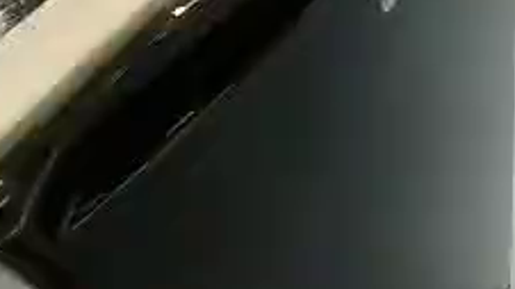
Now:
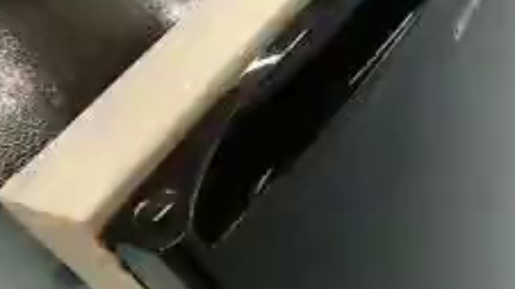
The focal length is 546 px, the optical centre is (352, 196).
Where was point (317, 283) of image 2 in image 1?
[211, 268]
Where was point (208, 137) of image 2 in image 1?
[74, 116]
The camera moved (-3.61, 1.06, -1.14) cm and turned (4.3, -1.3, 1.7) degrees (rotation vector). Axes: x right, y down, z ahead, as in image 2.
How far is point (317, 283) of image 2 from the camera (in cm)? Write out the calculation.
Match in image 1: (211, 268)
Lens distortion: small
Corrected for the turn = (211, 268) rotated by (-4.3, 1.3, -1.7) degrees = (225, 314)
Shift in x = 225 - 317 = -92 px
Pixels from centre = 225 - 352 = -127 px
Depth = (focal length * move right - pixels from centre * move ahead) / shift = (546 * (-3.61) - (-127) * (-1.14)) / (-92) = (-1971.06 - 144.78) / (-92) = -2115.84 / (-92) = 23.0 cm
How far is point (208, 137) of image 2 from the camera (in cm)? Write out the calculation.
Match in image 1: (74, 116)
Lens distortion: small
Corrected for the turn = (74, 116) rotated by (-4.3, 1.3, -1.7) degrees = (90, 166)
Shift in x = 90 - 208 = -118 px
Pixels from centre = 90 - 352 = -262 px
Depth = (focal length * move right - pixels from centre * move ahead) / shift = (546 * (-3.61) - (-262) * (-1.14)) / (-118) = (-1971.06 - 298.68) / (-118) = -2269.74 / (-118) = 19.2 cm
